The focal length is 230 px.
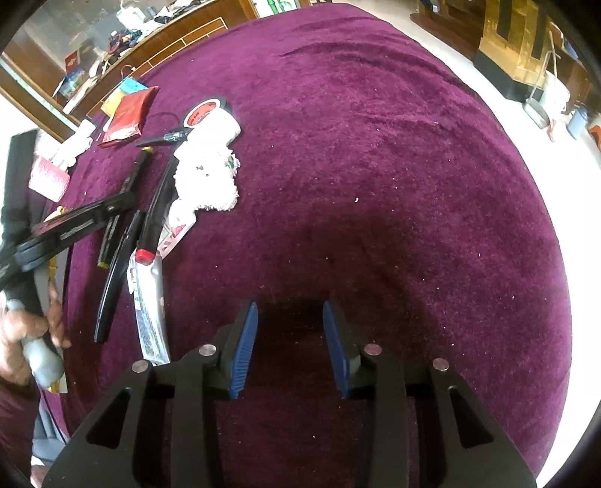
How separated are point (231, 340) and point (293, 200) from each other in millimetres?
100

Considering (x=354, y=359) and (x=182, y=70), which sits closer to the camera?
(x=354, y=359)

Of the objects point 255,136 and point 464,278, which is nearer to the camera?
point 464,278

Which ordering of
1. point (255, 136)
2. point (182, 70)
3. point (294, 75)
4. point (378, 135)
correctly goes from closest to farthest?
point (378, 135) < point (255, 136) < point (294, 75) < point (182, 70)

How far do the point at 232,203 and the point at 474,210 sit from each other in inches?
6.62

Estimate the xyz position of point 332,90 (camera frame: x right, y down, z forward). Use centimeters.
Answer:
(4.2, -14.8, 18.0)

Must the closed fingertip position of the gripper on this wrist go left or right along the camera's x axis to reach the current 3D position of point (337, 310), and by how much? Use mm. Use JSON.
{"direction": "right", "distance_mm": 22}

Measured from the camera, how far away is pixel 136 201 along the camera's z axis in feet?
0.69

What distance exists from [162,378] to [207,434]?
0.03m

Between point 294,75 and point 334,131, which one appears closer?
point 334,131

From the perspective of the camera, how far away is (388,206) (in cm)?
13.2

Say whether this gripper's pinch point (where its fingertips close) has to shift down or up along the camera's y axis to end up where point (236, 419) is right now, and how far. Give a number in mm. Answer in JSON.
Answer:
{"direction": "down", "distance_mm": 76}

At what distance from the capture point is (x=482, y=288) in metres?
0.10

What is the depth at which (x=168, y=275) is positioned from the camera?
6.50 inches

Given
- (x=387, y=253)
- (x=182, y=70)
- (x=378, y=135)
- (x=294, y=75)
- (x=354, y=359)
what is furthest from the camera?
(x=182, y=70)

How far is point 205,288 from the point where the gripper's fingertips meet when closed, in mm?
63

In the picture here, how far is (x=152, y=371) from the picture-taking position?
63mm

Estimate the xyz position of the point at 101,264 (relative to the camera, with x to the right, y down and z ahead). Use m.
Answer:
(-0.186, 0.017, 0.174)

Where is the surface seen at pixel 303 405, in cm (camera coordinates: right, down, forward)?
(0.8, 9.1, 11.1)

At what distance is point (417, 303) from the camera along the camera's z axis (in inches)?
4.35

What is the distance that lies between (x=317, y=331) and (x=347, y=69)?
24.8 centimetres

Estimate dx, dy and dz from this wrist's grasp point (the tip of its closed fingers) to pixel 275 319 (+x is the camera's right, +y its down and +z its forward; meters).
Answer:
(-0.009, 0.006, 0.002)

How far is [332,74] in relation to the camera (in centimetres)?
18.9

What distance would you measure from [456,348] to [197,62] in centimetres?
53.9

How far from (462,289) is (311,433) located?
120mm

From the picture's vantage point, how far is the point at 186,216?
0.16 m

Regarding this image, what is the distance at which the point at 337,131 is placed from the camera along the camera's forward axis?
162 millimetres
